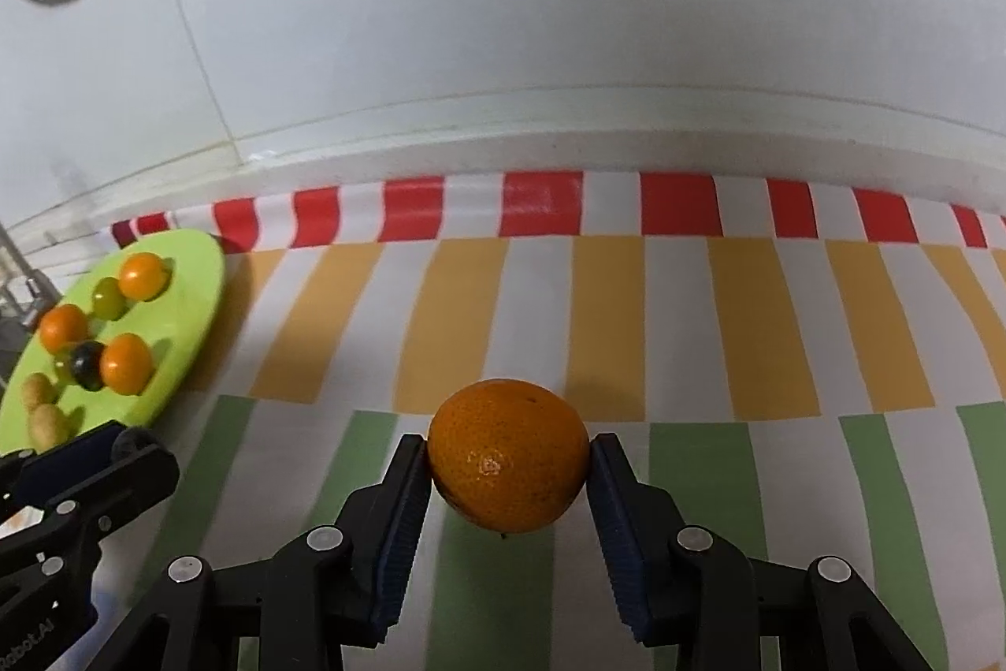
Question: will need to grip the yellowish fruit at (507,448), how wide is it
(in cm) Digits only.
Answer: 3.8

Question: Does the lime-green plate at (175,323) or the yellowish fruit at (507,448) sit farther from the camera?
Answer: lime-green plate

